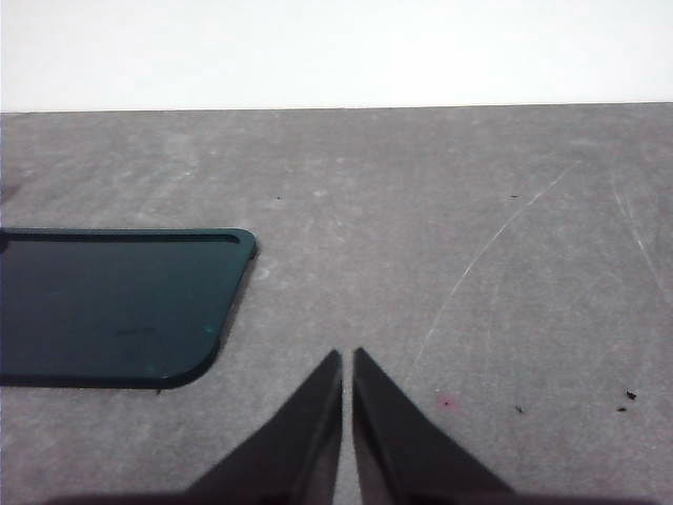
**Depth estimate for the dark tray at pixel (x=105, y=305), please.**
About 32.3 centimetres

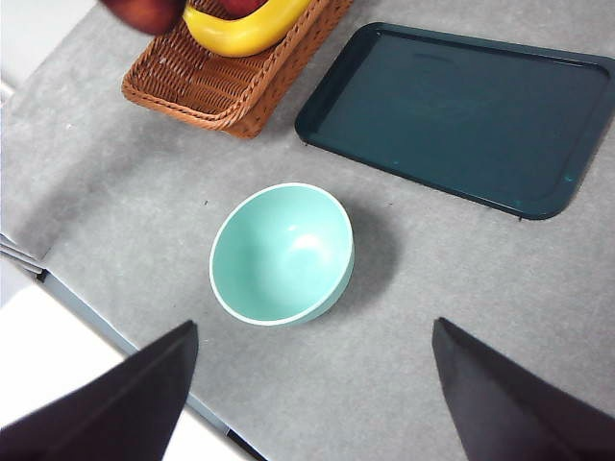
**Depth estimate for the desk at pixel (x=462, y=288), please.**
About 32.9 centimetres

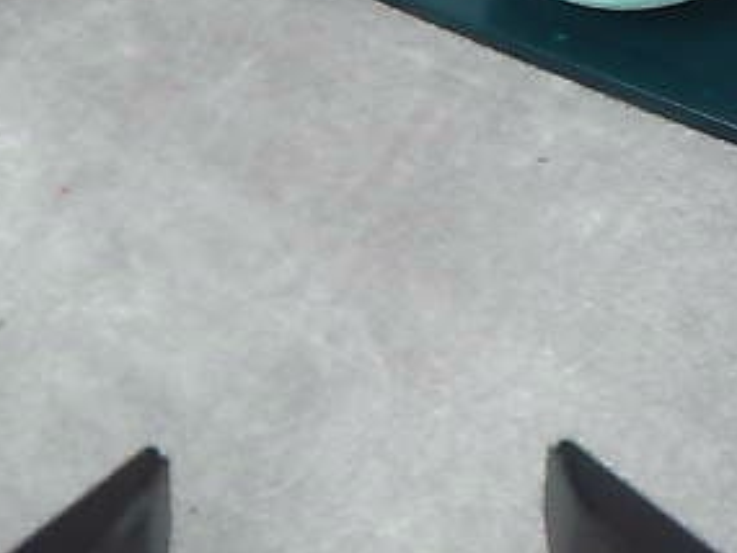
**Depth estimate for the surface at (x=288, y=184), please.**
About 36.7 centimetres

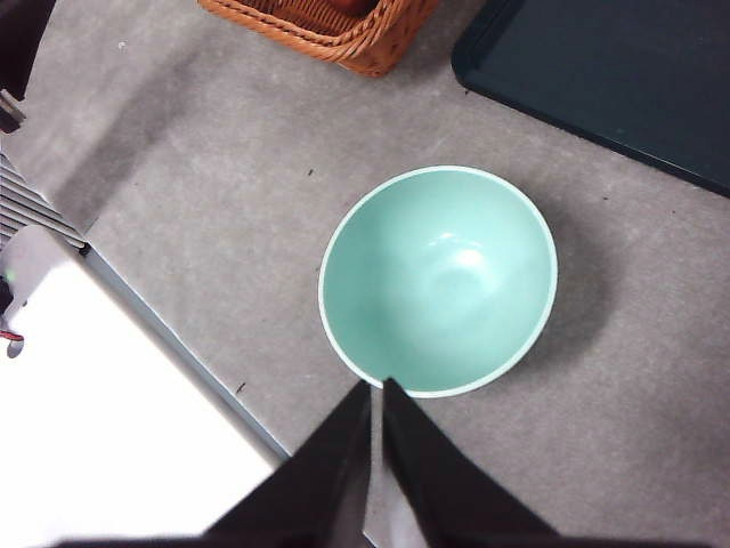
**Depth estimate for the empty teal bowl at pixel (x=440, y=279), please.**
About 30.3 centimetres

